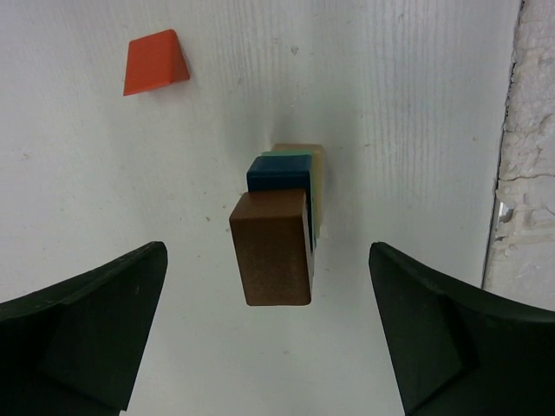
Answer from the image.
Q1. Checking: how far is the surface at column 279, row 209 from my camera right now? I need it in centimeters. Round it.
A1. 14 centimeters

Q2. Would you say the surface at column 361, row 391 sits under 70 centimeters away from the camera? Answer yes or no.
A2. Yes

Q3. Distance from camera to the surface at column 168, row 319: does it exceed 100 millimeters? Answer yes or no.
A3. Yes

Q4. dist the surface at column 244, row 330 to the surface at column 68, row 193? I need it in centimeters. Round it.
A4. 17 centimeters

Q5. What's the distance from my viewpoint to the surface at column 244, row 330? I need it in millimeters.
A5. 275 millimeters

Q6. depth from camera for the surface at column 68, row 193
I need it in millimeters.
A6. 240 millimeters

